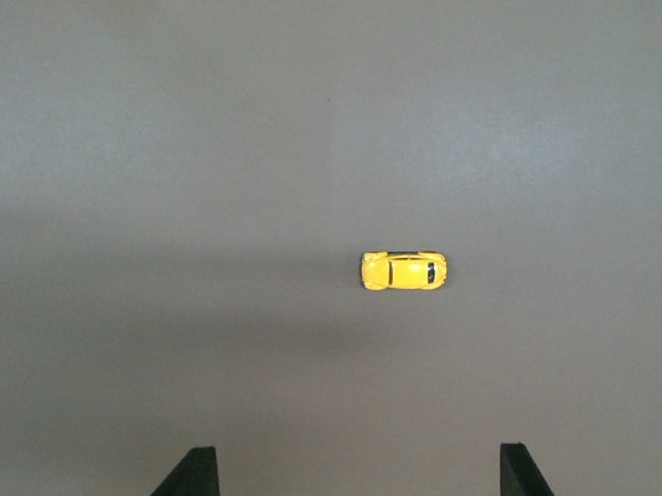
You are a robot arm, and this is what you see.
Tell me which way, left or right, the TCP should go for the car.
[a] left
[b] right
[b] right

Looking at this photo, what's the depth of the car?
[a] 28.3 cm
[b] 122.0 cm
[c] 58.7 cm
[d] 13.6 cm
[c] 58.7 cm

